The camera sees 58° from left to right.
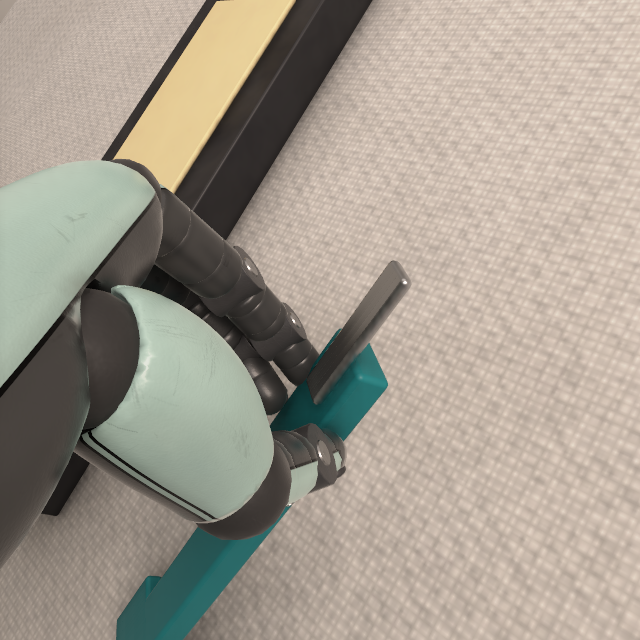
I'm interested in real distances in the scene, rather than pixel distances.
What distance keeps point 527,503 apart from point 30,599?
10.92 inches

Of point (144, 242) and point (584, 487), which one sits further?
point (584, 487)

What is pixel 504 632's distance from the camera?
0.202 m

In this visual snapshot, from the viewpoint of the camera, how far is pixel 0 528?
6.4cm

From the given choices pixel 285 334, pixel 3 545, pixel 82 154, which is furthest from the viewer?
pixel 82 154

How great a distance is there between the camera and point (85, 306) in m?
0.086

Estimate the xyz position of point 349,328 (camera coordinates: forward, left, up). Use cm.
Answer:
(17.1, -0.9, -0.3)

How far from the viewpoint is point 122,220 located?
10.5 centimetres

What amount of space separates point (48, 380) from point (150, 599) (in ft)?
0.701

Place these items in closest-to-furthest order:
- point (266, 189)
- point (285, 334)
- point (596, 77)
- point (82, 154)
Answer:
point (285, 334)
point (596, 77)
point (266, 189)
point (82, 154)

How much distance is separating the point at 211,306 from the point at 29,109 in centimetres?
58.0

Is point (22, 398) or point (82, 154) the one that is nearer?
point (22, 398)

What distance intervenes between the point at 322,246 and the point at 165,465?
23.8 centimetres

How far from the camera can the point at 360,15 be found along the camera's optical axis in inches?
15.18

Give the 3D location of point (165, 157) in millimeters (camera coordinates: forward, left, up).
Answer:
(371, 99, 104)

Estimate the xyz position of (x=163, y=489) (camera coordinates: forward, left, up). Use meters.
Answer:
(0.099, 0.027, -0.029)

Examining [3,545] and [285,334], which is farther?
[285,334]

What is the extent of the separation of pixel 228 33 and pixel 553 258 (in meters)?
0.275

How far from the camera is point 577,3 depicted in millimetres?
300

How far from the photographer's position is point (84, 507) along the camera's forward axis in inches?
13.11

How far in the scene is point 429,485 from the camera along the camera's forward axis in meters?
0.236

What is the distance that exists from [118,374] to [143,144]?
13.51 inches

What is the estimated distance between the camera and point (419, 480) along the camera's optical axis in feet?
0.785
